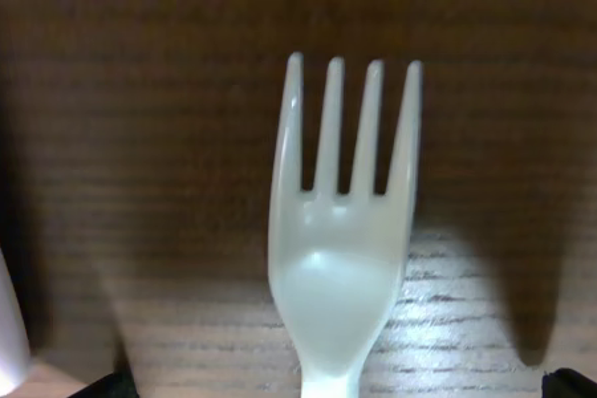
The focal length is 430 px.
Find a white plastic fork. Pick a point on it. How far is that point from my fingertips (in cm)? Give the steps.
Where the fingertips would meet: pixel (344, 392), depth ~ 9.5 cm
White plastic fork: pixel (338, 234), depth ~ 8.1 cm
Forward = object depth - fingertip depth = 8.1 - 9.5 = -1.4 cm
Right of the fingertips ~ -0.1 cm
Down from the fingertips ~ -3.5 cm
Distance = sqrt(forward**2 + right**2 + down**2) = sqrt((-1.4)**2 + (-0.1)**2 + (-3.5)**2) = 3.8 cm
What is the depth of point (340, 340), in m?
0.091
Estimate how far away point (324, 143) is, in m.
0.075
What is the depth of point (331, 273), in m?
0.084
